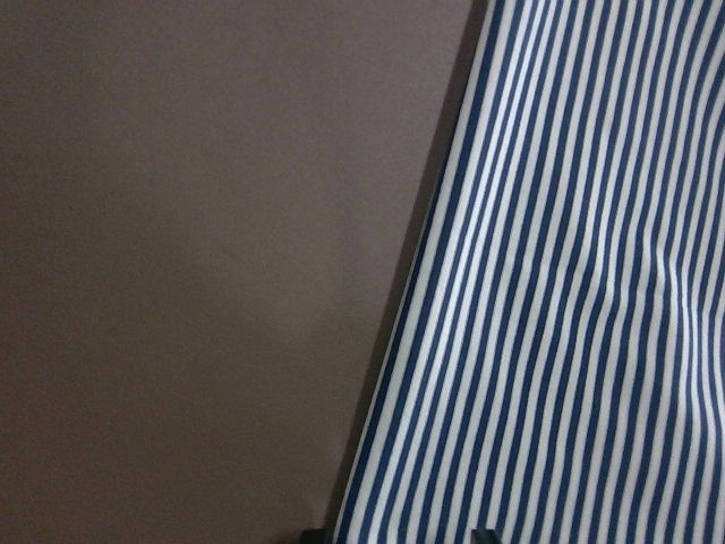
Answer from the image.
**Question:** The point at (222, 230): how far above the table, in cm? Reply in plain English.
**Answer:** Its height is 0.0 cm.

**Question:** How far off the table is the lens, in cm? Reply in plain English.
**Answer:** The camera is at 15.9 cm.

